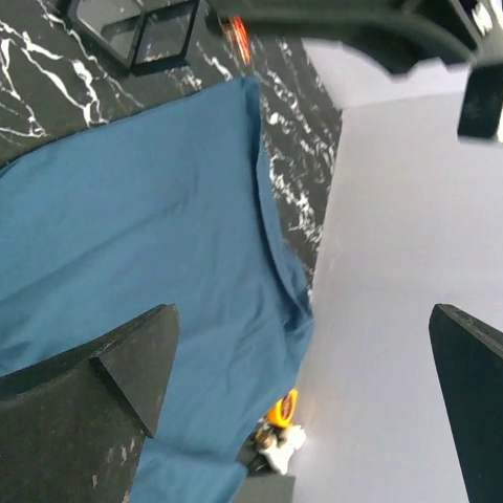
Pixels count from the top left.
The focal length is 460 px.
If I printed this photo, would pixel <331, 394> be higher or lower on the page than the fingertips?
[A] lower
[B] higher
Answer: A
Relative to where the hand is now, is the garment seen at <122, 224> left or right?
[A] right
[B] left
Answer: B
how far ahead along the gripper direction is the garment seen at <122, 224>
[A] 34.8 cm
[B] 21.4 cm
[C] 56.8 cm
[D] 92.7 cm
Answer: B
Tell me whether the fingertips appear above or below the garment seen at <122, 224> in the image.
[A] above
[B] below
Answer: B
